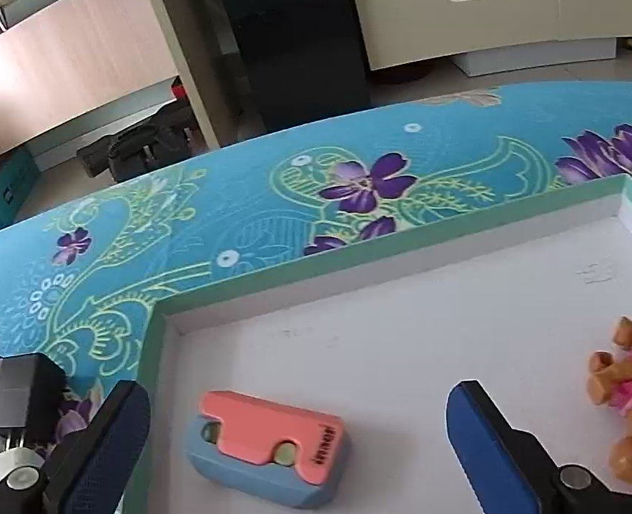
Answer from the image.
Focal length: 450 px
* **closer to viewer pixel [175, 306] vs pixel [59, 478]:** pixel [59, 478]
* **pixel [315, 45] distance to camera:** 111.4cm
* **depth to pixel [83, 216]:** 36.4cm
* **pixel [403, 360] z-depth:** 20.8cm
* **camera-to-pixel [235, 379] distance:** 22.3cm
